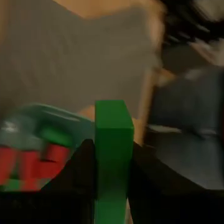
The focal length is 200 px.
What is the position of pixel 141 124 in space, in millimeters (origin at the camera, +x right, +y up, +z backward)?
(83, -35, -588)

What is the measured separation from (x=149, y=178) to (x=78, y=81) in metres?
0.402

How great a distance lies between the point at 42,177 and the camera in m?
0.363

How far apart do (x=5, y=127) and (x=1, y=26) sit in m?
0.181

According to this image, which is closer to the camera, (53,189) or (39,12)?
(53,189)

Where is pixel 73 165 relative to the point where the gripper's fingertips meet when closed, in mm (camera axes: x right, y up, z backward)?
(-13, 0, 37)

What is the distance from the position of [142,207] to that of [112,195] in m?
0.021

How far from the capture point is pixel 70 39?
0.434 metres

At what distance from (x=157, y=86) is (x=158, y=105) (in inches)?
2.26

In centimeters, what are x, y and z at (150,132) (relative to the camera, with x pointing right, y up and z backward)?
(10.8, -6.0, -59.1)

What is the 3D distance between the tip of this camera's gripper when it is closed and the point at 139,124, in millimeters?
479

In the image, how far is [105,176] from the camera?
0.280 ft

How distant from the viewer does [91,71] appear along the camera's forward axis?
1.547ft

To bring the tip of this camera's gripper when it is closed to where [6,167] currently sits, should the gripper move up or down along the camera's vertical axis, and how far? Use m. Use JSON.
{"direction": "down", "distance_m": 0.073}

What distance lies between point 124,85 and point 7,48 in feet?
0.974

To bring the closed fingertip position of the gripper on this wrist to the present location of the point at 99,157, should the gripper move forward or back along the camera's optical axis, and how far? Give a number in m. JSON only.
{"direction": "back", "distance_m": 0.028}

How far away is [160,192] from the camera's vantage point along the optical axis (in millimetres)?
58

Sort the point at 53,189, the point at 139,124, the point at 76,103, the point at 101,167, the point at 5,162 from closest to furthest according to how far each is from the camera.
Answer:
the point at 53,189 < the point at 101,167 < the point at 5,162 < the point at 76,103 < the point at 139,124

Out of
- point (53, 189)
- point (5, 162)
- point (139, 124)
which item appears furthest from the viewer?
point (139, 124)

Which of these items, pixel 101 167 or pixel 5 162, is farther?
pixel 5 162

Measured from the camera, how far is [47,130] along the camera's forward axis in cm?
37.0

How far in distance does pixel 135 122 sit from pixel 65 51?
27.0cm

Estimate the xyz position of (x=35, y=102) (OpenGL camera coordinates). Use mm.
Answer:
(-151, 19, -385)

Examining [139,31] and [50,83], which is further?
[139,31]

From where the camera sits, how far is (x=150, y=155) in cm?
8.5

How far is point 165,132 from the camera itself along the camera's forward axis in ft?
1.933

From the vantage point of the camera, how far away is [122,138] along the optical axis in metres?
0.082
